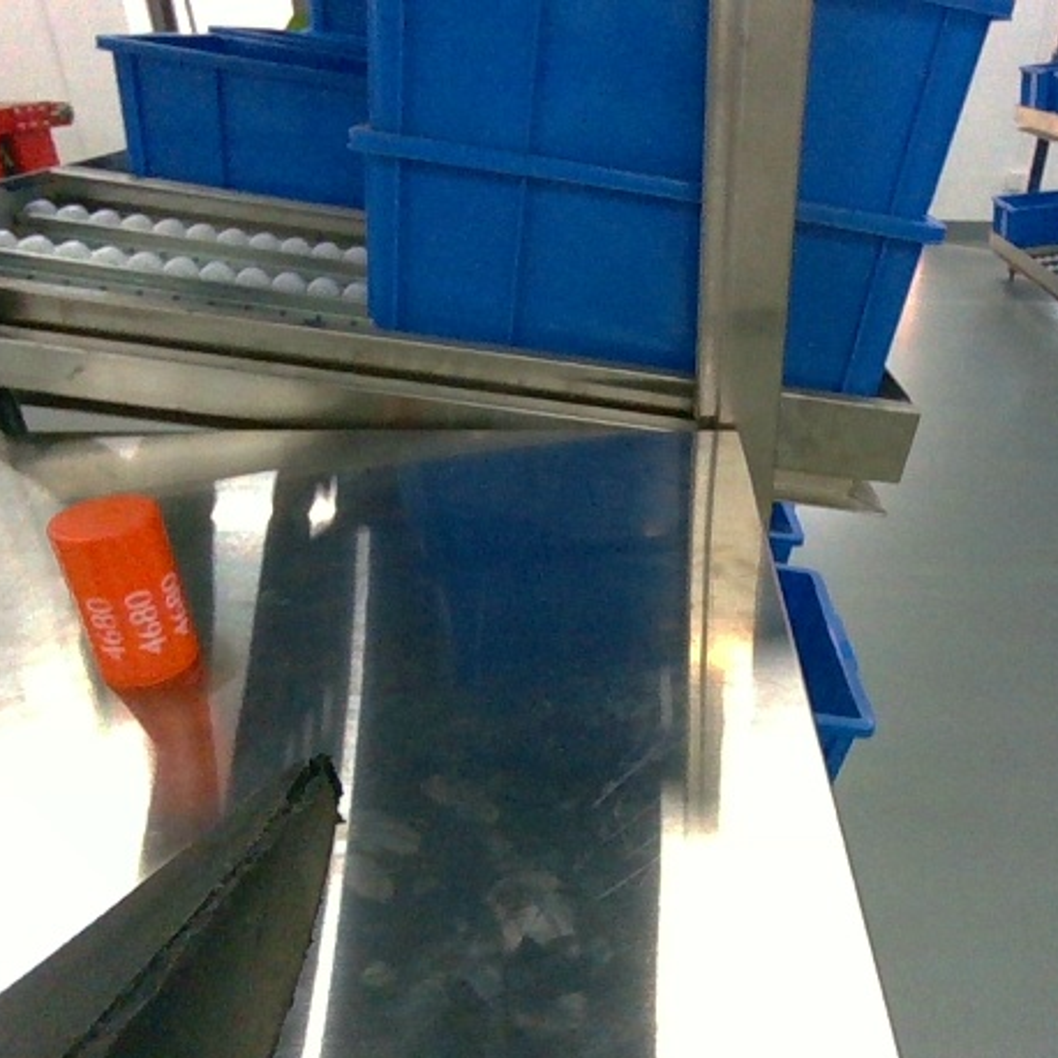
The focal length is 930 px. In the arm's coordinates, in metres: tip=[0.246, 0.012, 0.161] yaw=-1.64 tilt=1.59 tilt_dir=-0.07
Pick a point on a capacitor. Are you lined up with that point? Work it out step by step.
Capacitor: pixel (125, 594)
Going straight down, the gripper lands: below the picture
Gap right in the picture ≈ -0.240 m
Gap up in the picture ≈ 0.286 m
Picture right, in the arm's axes = (cos(yaw), sin(yaw)) = (cos(-1.64), sin(-1.64)) = (-0.069, -0.998)
Picture up, in the arm's axes = (-sin(yaw), cos(yaw)) = (0.998, -0.069)
Move = gap right · picture right + gap up · picture up = -0.240 · (-0.069, -0.998) + 0.286 · (0.998, -0.069) = (0.302, 0.220) m
New position = tip + move = (0.246, 0.012) + (0.302, 0.220) = (0.548, 0.232) m
Distance to move = √(0.302² + 0.220²) = 0.374 m
Lined up (within 0.02 m)? 0.374 ≥ 0.02, so no
